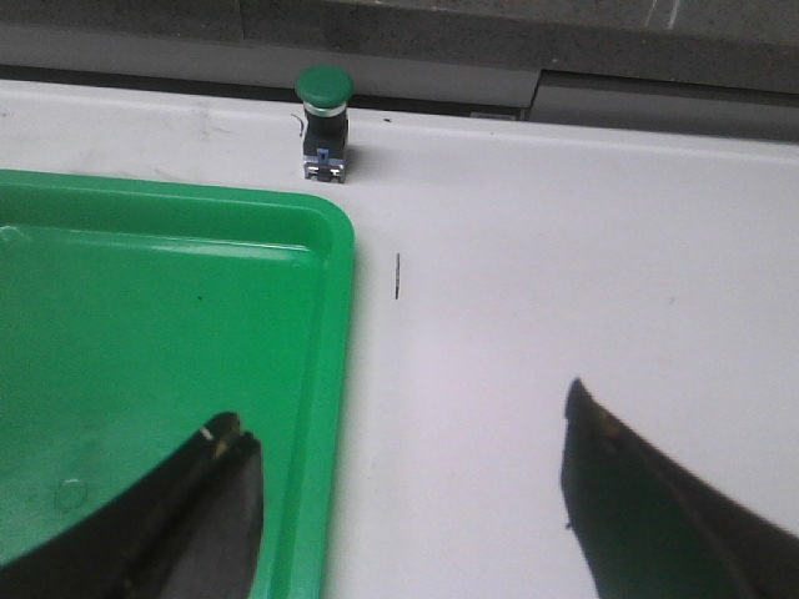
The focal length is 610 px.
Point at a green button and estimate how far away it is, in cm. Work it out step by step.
Position in the image: (322, 86)
Endpoints: (295, 86), (352, 86)
Size in pixels = 352 - 295 = 57 px
Actual size ≈ 3.7 cm
Depth = focal length * actual size / size in pixels = 610 * 3.7 / 57 = 39.6 cm
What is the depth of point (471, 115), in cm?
51.6
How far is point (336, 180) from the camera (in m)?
0.459
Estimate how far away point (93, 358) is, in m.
0.358
